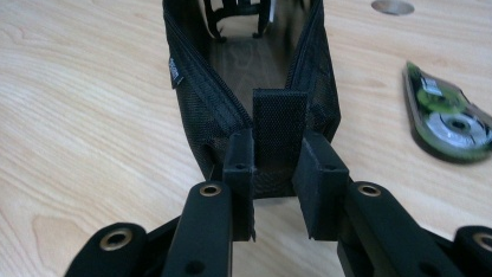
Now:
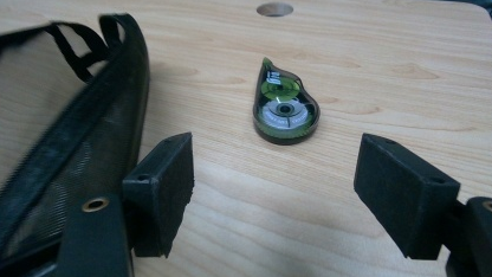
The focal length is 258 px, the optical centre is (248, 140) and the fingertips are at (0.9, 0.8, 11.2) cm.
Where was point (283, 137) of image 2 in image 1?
[458, 157]
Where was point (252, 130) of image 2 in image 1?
[411, 142]
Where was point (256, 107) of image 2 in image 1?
[417, 117]
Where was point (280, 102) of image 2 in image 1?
[449, 116]
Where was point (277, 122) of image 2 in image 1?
[453, 139]
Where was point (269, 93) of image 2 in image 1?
[431, 103]
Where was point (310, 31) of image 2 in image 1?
[442, 35]
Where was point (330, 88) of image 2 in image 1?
[489, 103]
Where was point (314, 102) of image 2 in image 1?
out of view
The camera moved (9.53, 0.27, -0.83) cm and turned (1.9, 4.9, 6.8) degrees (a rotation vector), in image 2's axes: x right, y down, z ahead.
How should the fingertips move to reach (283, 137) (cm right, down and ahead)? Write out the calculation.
Match in image 1: (458, 157)
Lens distortion: small
Corrected for the turn = (458, 157) rotated by (-1.9, -4.9, -6.8) degrees = (425, 142)
Parallax in x = 425 - 283 = 142 px
Pixels from centre = 425 - 248 = 177 px
Depth = (focal length * move right - pixels from centre * move ahead) / parallax = (258 * 9.53 - 177 * (-0.83)) / 142 = (2458.74 - (-146.91)) / 142 = 2605.65 / 142 = 18.3 cm
Right of the camera = (x - centre x) * depth / focal length = (283 - 248) * 18.3 / 258 = 2.5 cm
Down from the camera = (y - centre y) * depth / focal length = (137 - 140) * 18.3 / 258 = -0.2 cm
Offset = (right, down, depth) - fingertips = (2.5, -0.2, 18.3) - (0.9, 0.8, 11.2) = (1.6, -1.0, 7.1) cm
If I closed now, would that point be between the fingertips? no
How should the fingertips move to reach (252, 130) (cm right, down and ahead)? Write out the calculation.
Match in image 1: (411, 142)
Lens distortion: small
Corrected for the turn = (411, 142) rotated by (-1.9, -4.9, -6.8) degrees = (381, 133)
Parallax in x = 381 - 252 = 129 px
Pixels from centre = 381 - 248 = 133 px
Depth = (focal length * move right - pixels from centre * move ahead) / parallax = (258 * 9.53 - 133 * (-0.83)) / 129 = (2458.74 - (-110.39)) / 129 = 2569.13 / 129 = 19.9 cm
Right of the camera = (x - centre x) * depth / focal length = (252 - 248) * 19.9 / 258 = 0.3 cm
Down from the camera = (y - centre y) * depth / focal length = (130 - 140) * 19.9 / 258 = -0.8 cm
Offset = (right, down, depth) - fingertips = (0.3, -0.8, 19.9) - (0.9, 0.8, 11.2) = (-0.6, -1.6, 8.7) cm
If I closed now, would that point be between the fingertips? no
